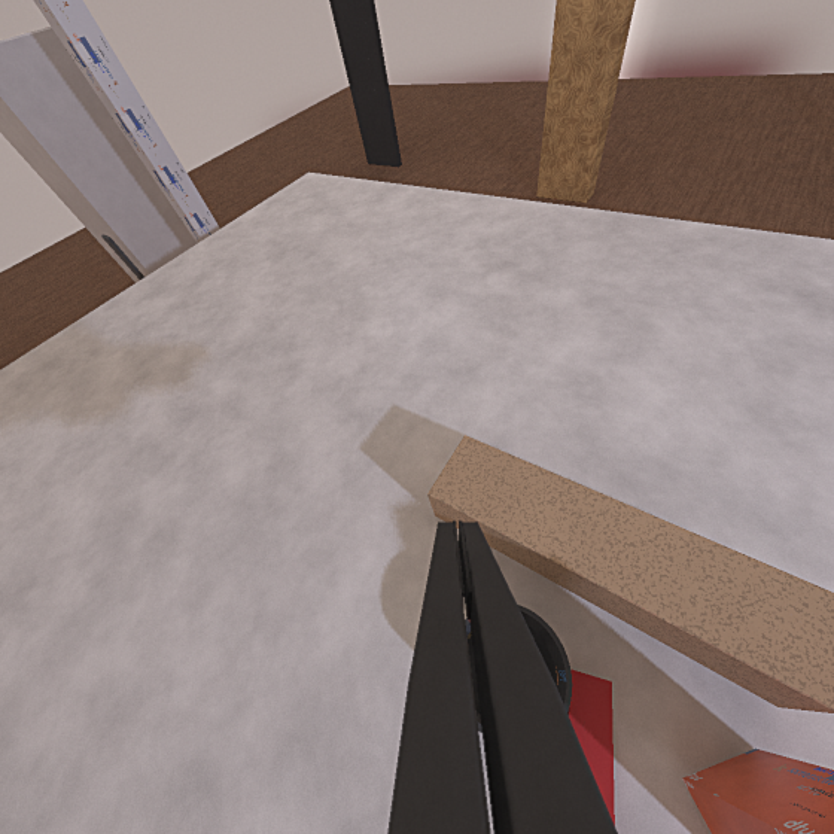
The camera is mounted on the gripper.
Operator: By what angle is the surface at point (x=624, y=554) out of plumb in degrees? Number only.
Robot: 90
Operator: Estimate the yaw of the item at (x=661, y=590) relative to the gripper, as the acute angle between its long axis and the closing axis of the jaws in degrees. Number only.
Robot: 33
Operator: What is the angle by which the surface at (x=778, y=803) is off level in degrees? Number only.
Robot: 90
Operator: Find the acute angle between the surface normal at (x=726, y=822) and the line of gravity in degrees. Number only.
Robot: 90
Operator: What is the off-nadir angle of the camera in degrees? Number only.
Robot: 37
